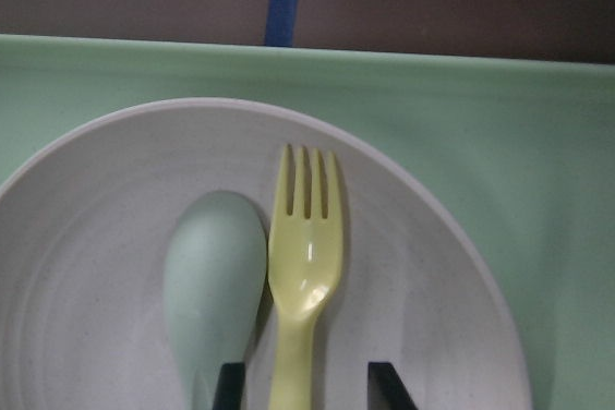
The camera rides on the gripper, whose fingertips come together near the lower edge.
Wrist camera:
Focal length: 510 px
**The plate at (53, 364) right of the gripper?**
nope

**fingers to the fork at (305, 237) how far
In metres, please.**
Approximately 0.050 m.

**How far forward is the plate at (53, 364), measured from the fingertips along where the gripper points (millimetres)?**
Still 27 mm.

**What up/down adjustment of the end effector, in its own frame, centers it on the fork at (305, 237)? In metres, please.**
You'd move 0.048 m up.

